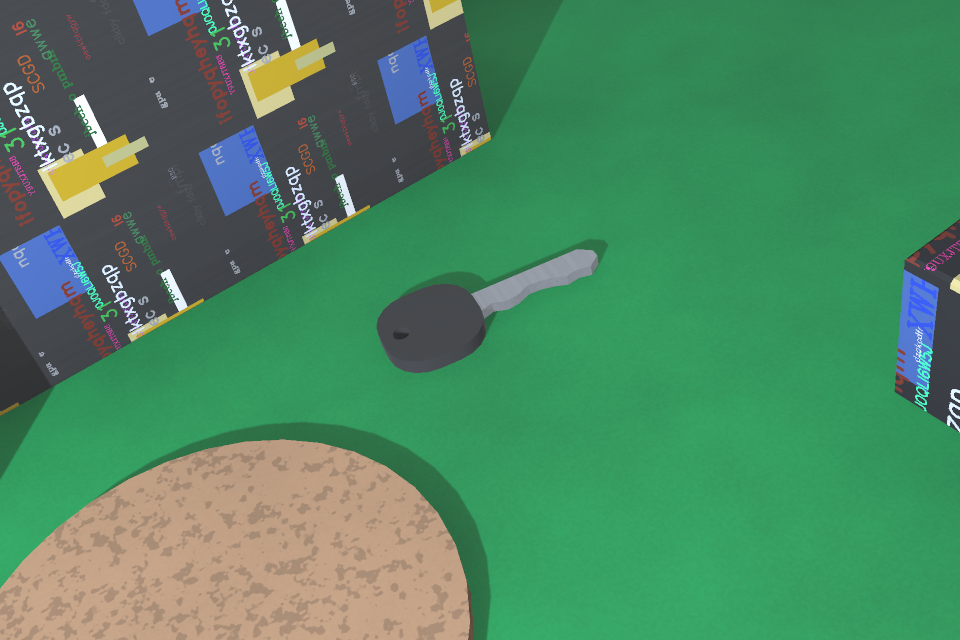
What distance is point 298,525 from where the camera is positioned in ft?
0.763

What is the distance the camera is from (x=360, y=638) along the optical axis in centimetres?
21.1

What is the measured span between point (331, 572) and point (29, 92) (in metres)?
0.119

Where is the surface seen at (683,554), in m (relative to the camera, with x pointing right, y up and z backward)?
(0.038, -0.043, -0.216)

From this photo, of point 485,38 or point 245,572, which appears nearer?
point 245,572

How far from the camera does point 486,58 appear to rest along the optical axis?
14.10 inches

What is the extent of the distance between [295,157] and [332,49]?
28 millimetres

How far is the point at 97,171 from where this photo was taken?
26.2cm

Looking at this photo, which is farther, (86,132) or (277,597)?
(86,132)

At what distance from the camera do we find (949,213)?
0.269 meters

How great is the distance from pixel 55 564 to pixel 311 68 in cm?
12.7

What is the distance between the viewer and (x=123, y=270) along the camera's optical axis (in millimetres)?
278

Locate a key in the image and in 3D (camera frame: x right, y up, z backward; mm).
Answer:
(459, 315), at (-5, 1, -269)

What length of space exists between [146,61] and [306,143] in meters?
0.047

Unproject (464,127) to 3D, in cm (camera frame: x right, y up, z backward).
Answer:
(-0.4, 5.2, -31.7)

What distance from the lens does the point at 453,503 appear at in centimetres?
23.4

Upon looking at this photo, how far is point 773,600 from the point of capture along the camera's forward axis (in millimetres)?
205

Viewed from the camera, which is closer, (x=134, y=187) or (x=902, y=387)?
(x=902, y=387)
